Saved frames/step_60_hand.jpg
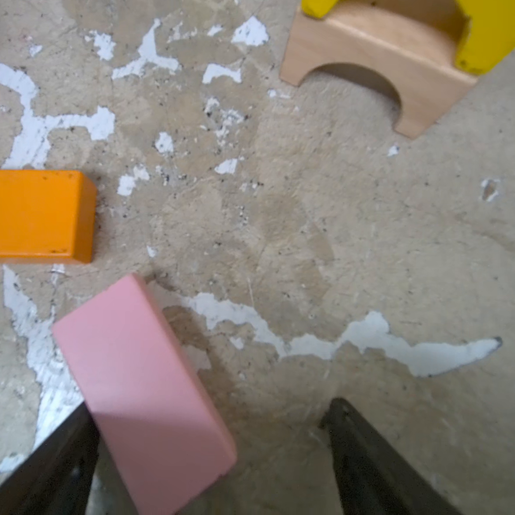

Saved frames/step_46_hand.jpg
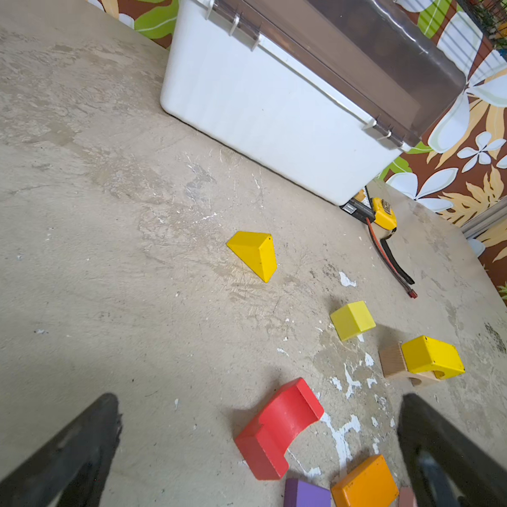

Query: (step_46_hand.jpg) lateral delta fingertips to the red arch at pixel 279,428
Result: Around 0.017 metres right.
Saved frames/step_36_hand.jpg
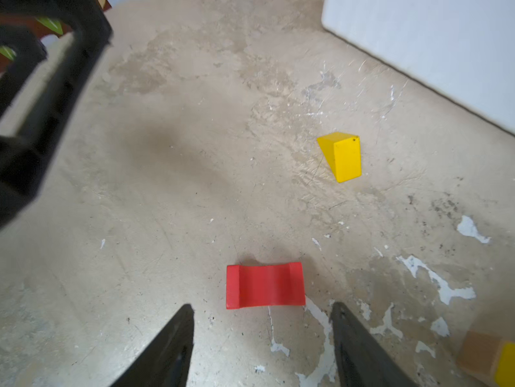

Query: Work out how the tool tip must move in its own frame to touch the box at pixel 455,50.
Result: The fingertips need to go 0.216 metres right, 0.110 metres up and 0.214 metres forward.
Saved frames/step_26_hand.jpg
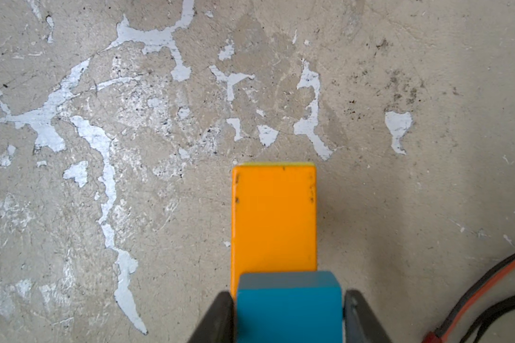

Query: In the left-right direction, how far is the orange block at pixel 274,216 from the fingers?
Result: 0.003 metres left, more or less.
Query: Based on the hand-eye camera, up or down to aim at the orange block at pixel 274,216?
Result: Looks like up.
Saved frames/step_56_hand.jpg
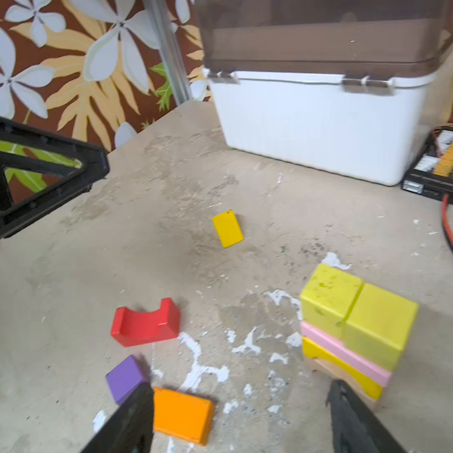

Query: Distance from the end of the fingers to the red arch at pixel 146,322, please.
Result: I'd put it at 0.230 metres.
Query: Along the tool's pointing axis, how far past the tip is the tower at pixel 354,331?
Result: 0.055 metres in the pointing direction.
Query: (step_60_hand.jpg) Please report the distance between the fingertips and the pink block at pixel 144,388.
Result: It's 0.025 metres.
